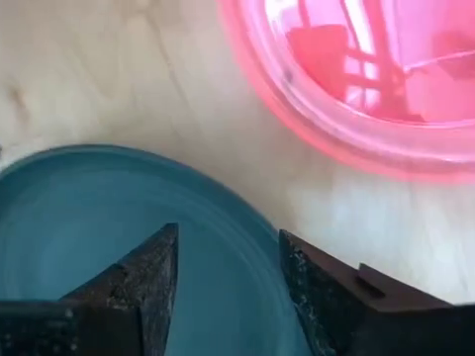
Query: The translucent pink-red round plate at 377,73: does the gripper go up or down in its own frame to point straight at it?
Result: Move up.
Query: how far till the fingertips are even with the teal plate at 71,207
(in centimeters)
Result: About 5.2 cm.
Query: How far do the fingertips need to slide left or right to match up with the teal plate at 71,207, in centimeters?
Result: Around 7.3 cm to the left.
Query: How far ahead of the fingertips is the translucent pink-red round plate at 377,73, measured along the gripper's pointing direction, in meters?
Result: Approximately 0.028 m.
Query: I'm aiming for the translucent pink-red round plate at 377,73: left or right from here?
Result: Right, as far as I can tell.
